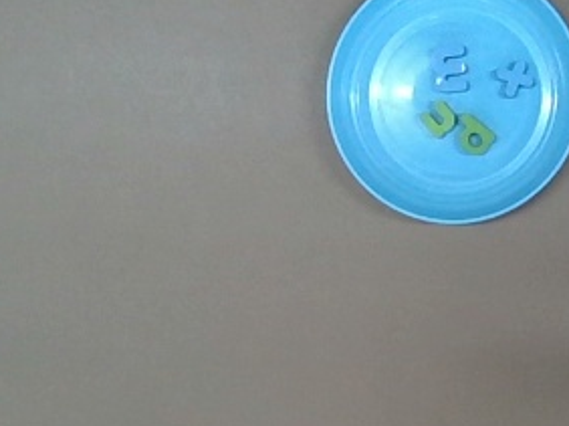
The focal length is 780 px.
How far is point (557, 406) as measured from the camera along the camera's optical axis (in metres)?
0.62

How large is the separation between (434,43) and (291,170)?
0.15m

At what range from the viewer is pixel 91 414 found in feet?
2.33

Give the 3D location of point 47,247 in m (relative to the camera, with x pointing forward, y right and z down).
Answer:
(0.705, -0.201, 0.031)

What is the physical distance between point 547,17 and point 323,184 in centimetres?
22.1

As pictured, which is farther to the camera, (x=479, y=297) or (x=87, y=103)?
(x=87, y=103)

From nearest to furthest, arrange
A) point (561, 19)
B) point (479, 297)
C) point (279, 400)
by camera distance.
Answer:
1. point (561, 19)
2. point (479, 297)
3. point (279, 400)

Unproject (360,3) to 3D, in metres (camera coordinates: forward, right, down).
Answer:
(0.634, 0.062, -0.168)

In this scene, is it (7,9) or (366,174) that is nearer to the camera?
(366,174)

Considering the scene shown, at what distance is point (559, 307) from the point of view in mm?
618

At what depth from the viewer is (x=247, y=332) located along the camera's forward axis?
0.67m

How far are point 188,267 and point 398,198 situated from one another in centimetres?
19.0

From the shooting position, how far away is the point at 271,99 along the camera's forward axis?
2.147 ft

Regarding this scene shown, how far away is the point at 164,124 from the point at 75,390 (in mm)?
248

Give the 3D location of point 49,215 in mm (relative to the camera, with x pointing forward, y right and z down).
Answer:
(702, -198, 3)

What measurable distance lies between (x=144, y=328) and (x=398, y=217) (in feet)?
0.79

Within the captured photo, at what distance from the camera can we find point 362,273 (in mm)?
650

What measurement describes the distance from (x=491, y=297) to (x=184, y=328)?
0.26 meters

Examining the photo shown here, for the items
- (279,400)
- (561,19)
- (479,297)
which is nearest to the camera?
(561,19)

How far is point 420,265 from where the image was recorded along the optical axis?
639mm

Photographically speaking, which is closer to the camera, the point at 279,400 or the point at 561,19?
the point at 561,19

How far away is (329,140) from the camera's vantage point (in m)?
0.65

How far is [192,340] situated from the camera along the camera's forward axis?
0.69 metres
